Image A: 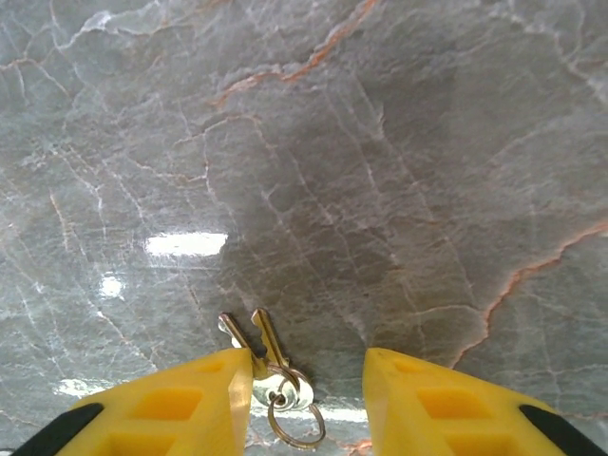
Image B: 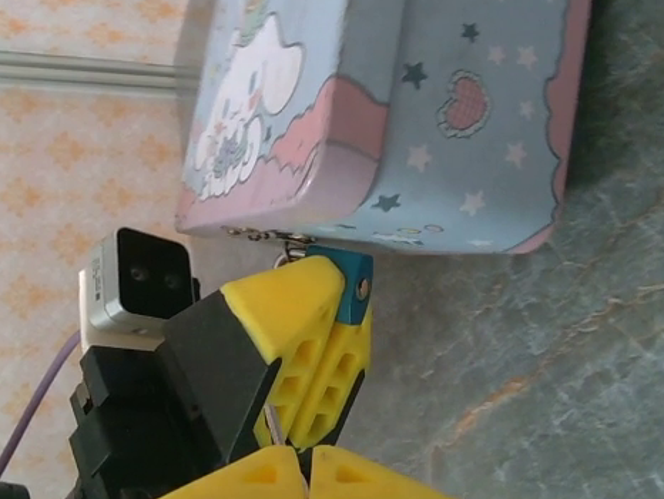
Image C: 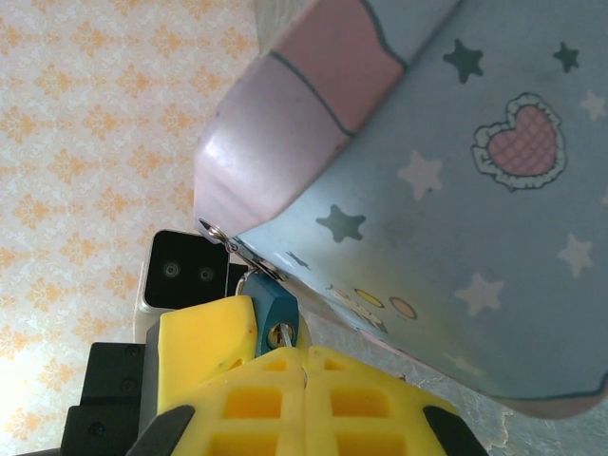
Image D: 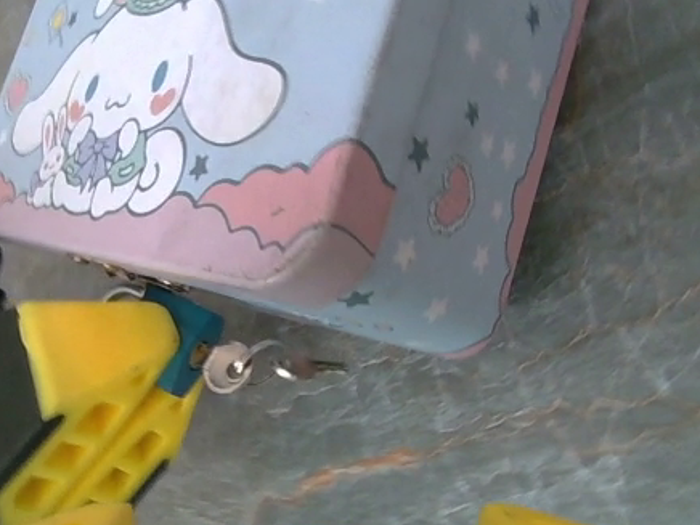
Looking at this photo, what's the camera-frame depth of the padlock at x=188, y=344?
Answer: 6.4 inches
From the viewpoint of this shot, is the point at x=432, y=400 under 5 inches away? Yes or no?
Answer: no
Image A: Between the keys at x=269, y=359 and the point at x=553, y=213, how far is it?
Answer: 2.8 inches
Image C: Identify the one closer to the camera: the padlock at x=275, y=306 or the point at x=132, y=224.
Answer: the padlock at x=275, y=306
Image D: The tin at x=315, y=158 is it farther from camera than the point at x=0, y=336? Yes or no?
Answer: no
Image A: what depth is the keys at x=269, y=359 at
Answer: 3.7 inches
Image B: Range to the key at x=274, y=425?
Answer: 7.1 inches
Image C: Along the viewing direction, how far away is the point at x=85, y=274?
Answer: 25.4 inches
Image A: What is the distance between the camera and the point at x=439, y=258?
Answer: 3.1 inches
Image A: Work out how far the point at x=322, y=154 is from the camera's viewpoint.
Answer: 3.0 inches
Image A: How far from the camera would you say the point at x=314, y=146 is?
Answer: 3.0 inches
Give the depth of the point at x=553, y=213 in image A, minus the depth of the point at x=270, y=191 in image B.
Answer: -2.9 inches
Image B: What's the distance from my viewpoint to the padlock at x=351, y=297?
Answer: 7.4 inches
